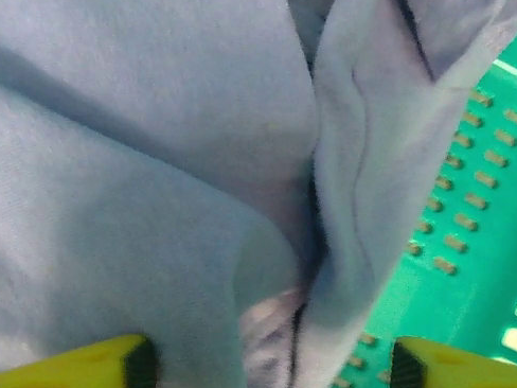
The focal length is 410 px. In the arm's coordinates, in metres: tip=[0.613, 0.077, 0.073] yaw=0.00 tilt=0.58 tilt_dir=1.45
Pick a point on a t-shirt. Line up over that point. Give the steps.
T-shirt: pixel (117, 154)
Going straight down, the gripper lands at: (264, 336)
Offset right in the picture ≈ -0.032 m
Offset up in the picture ≈ 0.042 m
Picture right, in the arm's axes = (cos(yaw), sin(yaw)) = (cos(0.00), sin(0.00)) = (1.000, 0.000)
Picture up, in the arm's axes = (-sin(yaw), cos(yaw)) = (0.000, 1.000)
Move = offset right * picture right + offset up * picture up = -0.032 * (1.000, 0.000) + 0.042 * (0.000, 1.000) = (-0.032, 0.042) m
Goal = tip + move = (0.613, 0.077) + (-0.032, 0.042) = (0.581, 0.119) m
Length of the move = sqrt((-0.032)^2 + 0.042^2) = 0.053 m
Lined up to begin with (within 0.02 m)? 0.053 >= 0.02, so no
